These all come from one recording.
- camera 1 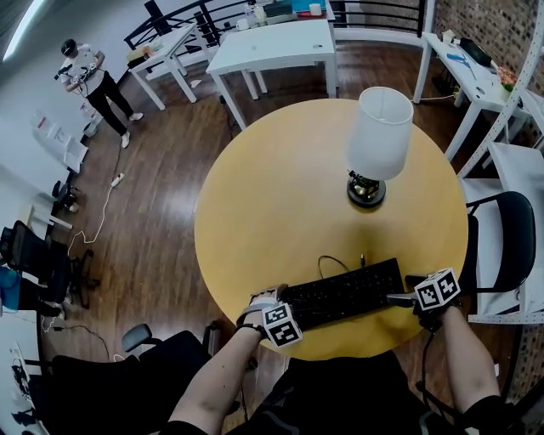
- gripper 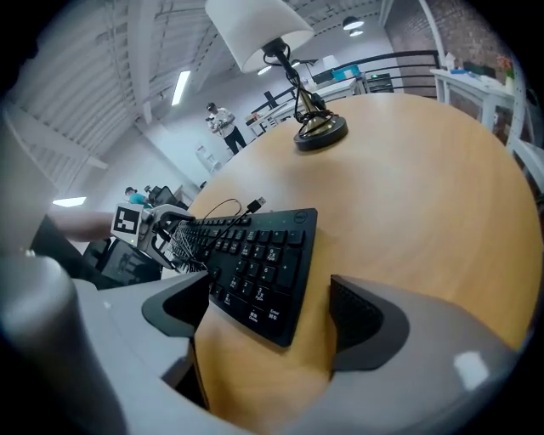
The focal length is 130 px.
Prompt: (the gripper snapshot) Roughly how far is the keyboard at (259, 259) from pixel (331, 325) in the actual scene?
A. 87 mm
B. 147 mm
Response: A

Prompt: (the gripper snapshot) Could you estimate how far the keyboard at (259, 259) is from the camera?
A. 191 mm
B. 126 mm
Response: B

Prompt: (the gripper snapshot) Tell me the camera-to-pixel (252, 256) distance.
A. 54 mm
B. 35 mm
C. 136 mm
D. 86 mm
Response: C

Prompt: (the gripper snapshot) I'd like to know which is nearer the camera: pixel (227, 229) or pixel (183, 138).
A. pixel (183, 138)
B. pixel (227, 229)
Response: B

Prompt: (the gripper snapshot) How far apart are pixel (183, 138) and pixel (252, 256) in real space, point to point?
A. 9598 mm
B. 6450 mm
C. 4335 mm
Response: C

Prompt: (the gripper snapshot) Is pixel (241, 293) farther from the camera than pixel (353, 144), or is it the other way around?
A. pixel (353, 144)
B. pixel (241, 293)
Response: A

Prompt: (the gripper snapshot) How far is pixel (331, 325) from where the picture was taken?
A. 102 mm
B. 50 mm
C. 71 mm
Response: C

